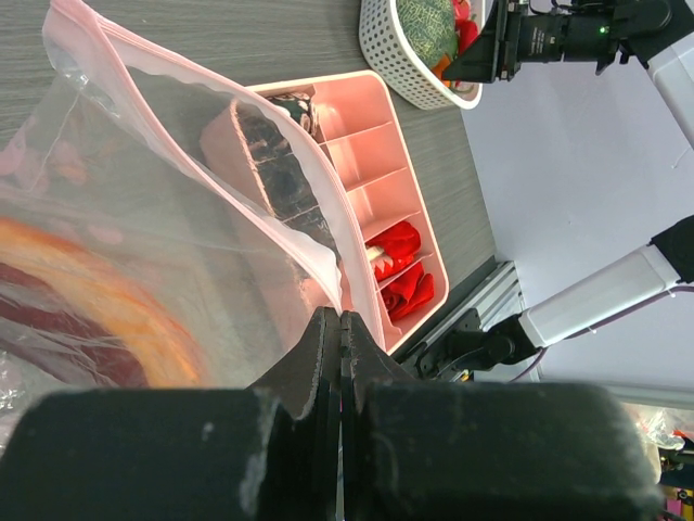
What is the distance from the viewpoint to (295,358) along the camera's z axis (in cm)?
9.6

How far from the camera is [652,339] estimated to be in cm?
79.1

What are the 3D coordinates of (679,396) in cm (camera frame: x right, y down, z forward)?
(62.1, 25.1, 79.0)

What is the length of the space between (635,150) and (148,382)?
0.80 metres

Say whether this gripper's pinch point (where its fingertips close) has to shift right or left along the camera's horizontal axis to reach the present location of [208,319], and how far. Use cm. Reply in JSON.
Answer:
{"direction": "left", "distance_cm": 6.5}

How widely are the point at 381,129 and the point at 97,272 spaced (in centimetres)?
40.2

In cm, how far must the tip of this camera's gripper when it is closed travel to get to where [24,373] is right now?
18.0

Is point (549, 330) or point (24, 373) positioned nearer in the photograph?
point (24, 373)

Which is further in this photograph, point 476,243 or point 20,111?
point 476,243

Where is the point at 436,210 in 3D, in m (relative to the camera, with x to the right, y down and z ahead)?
(0.150, -0.090, 0.726)

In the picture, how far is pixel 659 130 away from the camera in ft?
2.20

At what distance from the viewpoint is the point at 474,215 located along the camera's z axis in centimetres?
81.9

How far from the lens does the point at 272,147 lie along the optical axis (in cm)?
27.5

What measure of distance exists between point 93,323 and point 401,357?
1.570ft

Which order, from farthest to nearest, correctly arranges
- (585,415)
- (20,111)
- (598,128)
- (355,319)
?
(598,128), (20,111), (355,319), (585,415)

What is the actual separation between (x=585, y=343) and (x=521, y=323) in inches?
14.97

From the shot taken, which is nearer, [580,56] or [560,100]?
[580,56]

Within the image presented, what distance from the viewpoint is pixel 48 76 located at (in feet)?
1.11

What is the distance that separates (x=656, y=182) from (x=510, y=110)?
27.8 cm

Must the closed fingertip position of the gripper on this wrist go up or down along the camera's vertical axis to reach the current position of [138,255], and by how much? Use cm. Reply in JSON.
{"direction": "up", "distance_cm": 2.2}

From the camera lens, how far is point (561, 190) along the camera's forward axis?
2.627 ft

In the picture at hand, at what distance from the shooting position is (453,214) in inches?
30.16

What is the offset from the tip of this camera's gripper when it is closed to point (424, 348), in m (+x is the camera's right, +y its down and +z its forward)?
(0.121, 0.114, 0.505)

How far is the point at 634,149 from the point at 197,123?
0.72 m

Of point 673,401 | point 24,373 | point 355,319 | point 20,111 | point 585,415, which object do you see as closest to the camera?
point 585,415

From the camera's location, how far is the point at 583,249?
81.4 cm

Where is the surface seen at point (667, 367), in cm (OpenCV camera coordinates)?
(60.0, 19.7, 79.1)
